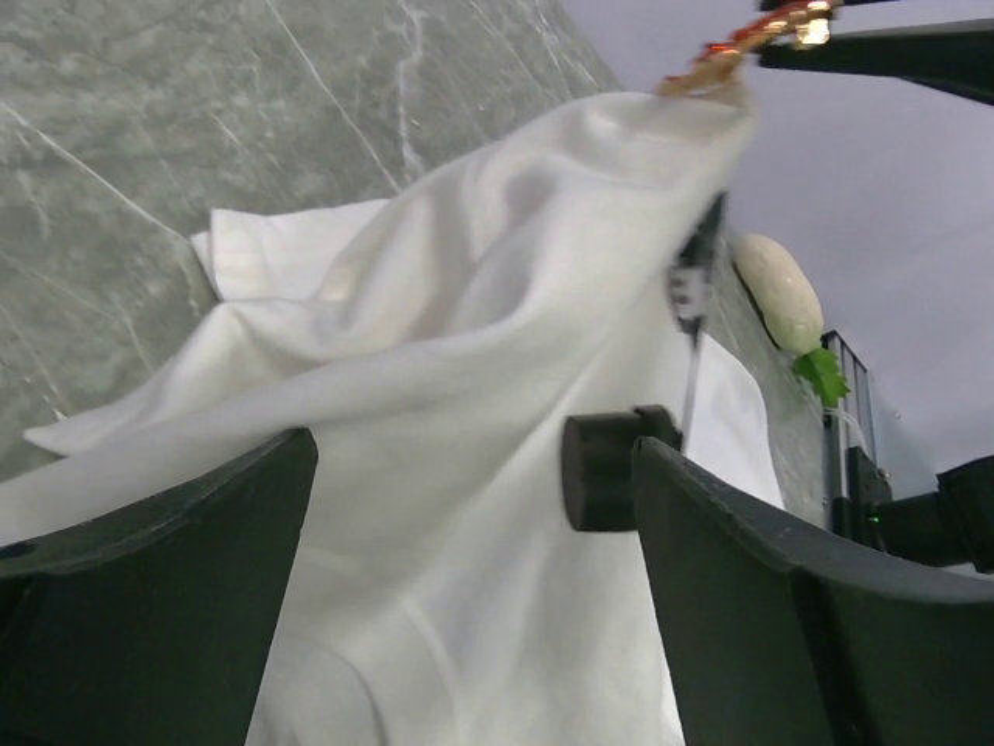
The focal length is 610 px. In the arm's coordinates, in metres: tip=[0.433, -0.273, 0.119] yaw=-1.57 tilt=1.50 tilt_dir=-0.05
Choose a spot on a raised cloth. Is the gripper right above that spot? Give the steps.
Raised cloth: at (466, 358)
Where the gripper would land: (305, 550)
Error right in the picture ≈ -0.012 m (measured in the arm's xy plane; from this camera angle, the point appears right of the landing spot)
Error up in the picture ≈ 0.013 m
Picture right, in the arm's axes = (cos(yaw), sin(yaw)) = (cos(-1.57), sin(-1.57)) = (0.001, -1.000)
Picture up, in the arm's axes = (-sin(yaw), cos(yaw)) = (1.000, 0.001)
Move = error right × picture right + error up × picture up = -0.012 × (0.001, -1.000) + 0.013 × (1.000, 0.001) = (0.013, 0.012) m
New position = tip + move = (0.433, -0.273) + (0.013, 0.012) = (0.446, -0.261) m
Length of the move = √(0.013² + 0.012²) = 0.018 m
Lined up (within 0.02 m)? 0.018 < 0.02, so yes
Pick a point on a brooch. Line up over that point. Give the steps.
Brooch: at (747, 42)
Where the gripper would land: (305, 550)
Error right in the picture ≈ 0.014 m
Error up in the picture ≈ 0.076 m
Picture right, in the arm's axes = (cos(yaw), sin(yaw)) = (cos(-1.57), sin(-1.57)) = (0.001, -1.000)
Picture up, in the arm's axes = (-sin(yaw), cos(yaw)) = (1.000, 0.001)
Move = error right × picture right + error up × picture up = 0.014 × (0.001, -1.000) + 0.076 × (1.000, 0.001) = (0.076, -0.014) m
New position = tip + move = (0.433, -0.273) + (0.076, -0.014) = (0.509, -0.287) m
Length of the move = √(0.076² + (-0.014)²) = 0.077 m
Lined up before the move (within 0.02 m)? 0.077 ≥ 0.02, so no
